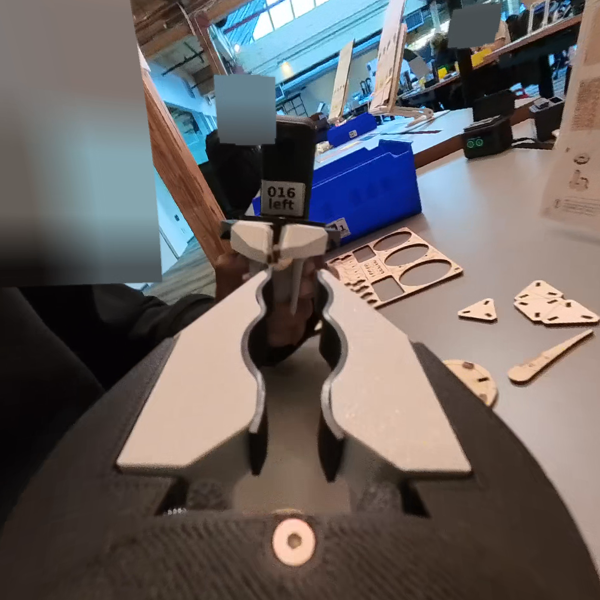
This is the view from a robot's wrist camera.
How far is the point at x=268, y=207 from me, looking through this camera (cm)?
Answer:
31.5 cm
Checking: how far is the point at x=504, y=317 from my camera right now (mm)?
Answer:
261 mm
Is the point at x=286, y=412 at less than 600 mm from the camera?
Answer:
yes
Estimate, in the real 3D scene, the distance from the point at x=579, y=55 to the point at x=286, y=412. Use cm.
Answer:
36.9 cm
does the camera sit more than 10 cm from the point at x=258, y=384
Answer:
no
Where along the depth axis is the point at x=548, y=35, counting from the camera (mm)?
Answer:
2203 mm
